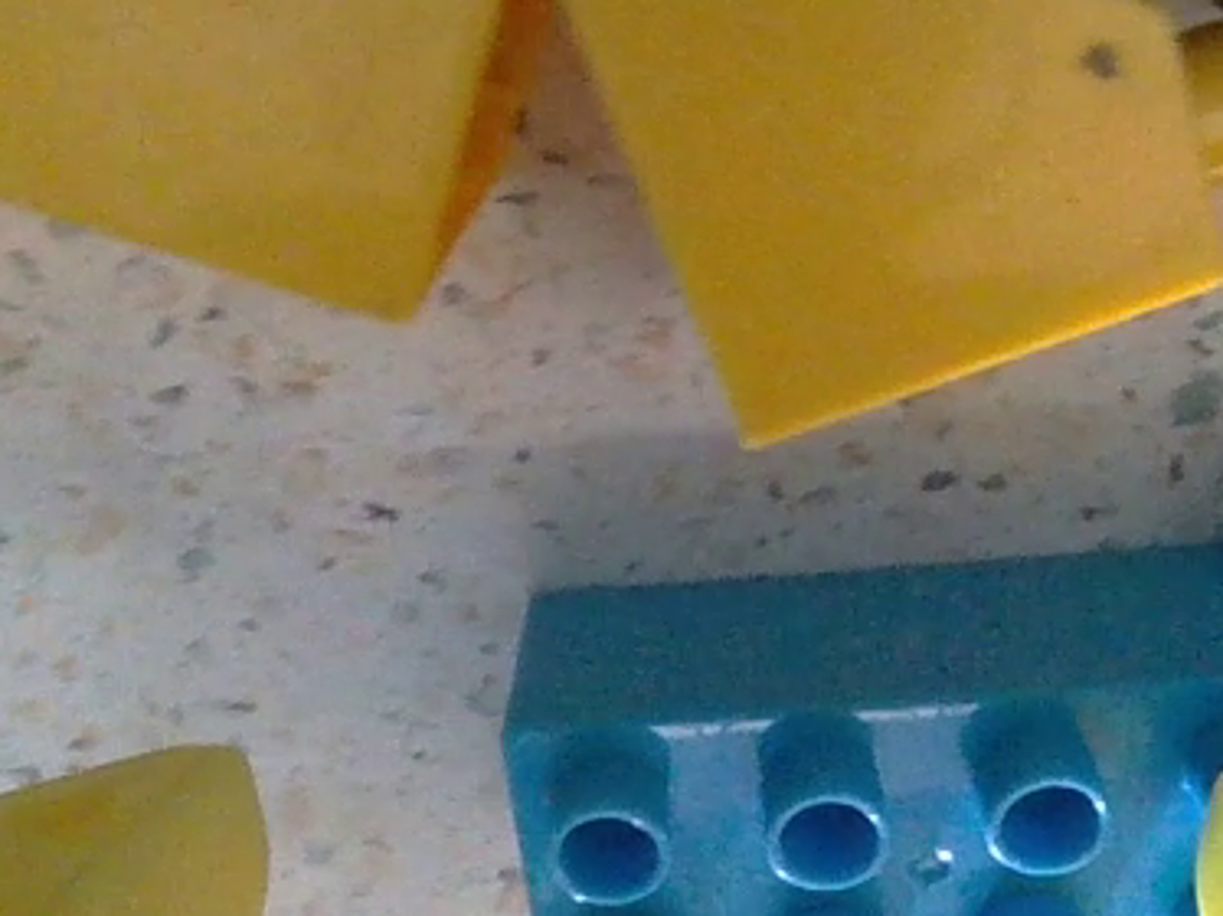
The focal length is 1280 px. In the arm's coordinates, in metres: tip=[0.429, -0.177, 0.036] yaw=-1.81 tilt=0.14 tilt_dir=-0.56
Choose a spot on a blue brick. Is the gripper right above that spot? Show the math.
Blue brick: pixel (848, 799)
Spot straight below the gripper: (727, 785)
Gap right in the picture ≈ 0.009 m
Gap up in the picture ≈ 0.002 m
Picture right, in the arm's axes = (cos(yaw), sin(yaw)) = (cos(-1.81), sin(-1.81)) = (-0.237, -0.972)
Picture up, in the arm's axes = (-sin(yaw), cos(yaw)) = (0.972, -0.237)
Move = gap right · picture right + gap up · picture up = 0.009 · (-0.237, -0.972) + 0.002 · (0.972, -0.237) = (0.000, -0.009) m
Goal = tip + move = (0.429, -0.177) + (0.000, -0.009) = (0.429, -0.186) m
Distance to move = √(0.000² + (-0.009)²) = 0.009 m
Lined up (within 0.02 m)? 0.009 < 0.02, so yes
